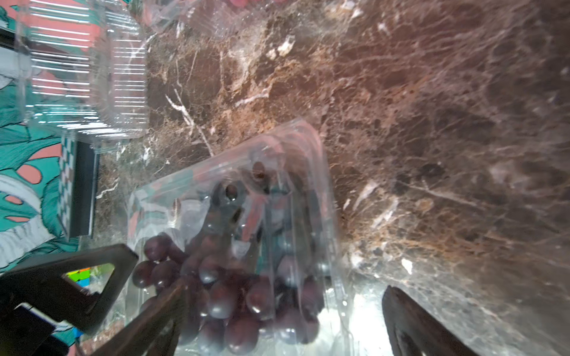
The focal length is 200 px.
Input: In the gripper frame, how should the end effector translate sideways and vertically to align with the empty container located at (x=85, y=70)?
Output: Left 20.4 cm, then up 9.3 cm
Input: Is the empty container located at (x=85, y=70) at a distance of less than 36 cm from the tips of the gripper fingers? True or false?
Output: True
